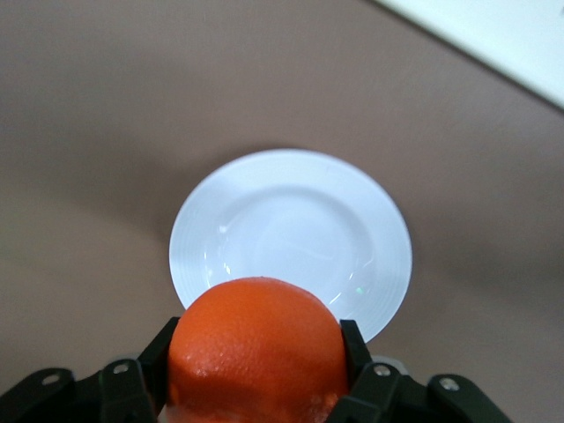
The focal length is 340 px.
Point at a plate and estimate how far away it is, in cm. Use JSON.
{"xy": [294, 216], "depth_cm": 31.8}
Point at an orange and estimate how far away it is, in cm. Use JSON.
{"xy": [257, 350], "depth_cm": 11.5}
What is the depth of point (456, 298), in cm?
34.1
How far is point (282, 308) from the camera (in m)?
0.126
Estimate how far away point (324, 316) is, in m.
0.134
